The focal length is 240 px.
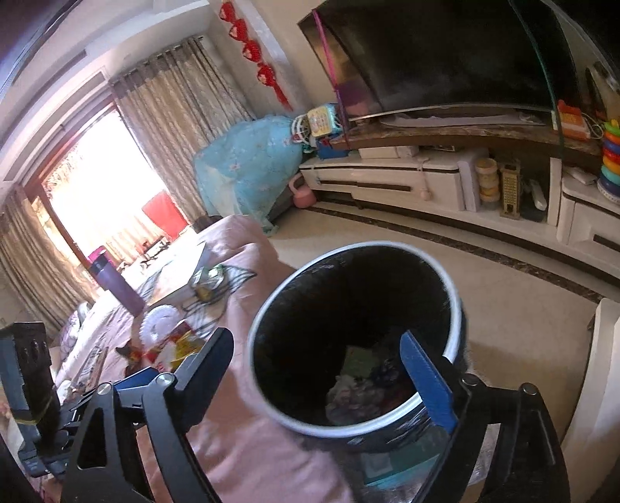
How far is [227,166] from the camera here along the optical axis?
168.9 cm

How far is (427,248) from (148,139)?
257.9 cm

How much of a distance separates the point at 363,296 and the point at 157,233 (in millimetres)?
3929

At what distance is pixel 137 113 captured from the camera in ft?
4.938

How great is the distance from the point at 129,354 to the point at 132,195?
3575mm

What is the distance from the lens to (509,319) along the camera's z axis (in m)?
0.527

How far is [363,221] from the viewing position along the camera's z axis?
129.0 cm

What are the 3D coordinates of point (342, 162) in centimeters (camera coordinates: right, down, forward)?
(15.5, -57.9, 123.3)

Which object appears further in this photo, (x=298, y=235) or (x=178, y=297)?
(x=298, y=235)

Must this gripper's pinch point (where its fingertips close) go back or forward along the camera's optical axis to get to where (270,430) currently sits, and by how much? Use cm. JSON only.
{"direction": "forward", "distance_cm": 3.5}

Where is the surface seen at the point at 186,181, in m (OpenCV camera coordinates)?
(-1.328, -0.882, 2.112)

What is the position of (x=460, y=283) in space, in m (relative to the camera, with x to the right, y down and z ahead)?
(0.504, 0.059, 0.718)

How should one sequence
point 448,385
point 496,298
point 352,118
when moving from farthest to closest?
point 352,118, point 496,298, point 448,385

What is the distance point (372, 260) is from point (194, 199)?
2.466 meters

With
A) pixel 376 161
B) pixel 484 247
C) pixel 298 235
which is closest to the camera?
pixel 484 247

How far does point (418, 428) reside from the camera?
13.3 cm

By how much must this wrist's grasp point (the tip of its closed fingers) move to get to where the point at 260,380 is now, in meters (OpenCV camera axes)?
(-0.051, 0.068, 0.067)

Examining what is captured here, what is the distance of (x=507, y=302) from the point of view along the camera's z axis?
0.567 meters

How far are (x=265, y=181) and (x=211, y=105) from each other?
1.375 metres

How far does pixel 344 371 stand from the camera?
0.301 metres

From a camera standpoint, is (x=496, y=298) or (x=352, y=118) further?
(x=352, y=118)

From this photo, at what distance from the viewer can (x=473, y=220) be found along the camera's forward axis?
0.784 m

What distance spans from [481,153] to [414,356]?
0.958 metres

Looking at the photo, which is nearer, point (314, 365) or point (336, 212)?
point (314, 365)

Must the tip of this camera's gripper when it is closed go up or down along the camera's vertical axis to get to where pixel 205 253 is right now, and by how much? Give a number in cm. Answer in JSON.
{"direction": "up", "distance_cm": 6.7}

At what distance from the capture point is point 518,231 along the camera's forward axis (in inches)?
24.43

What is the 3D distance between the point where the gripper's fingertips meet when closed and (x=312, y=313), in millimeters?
166
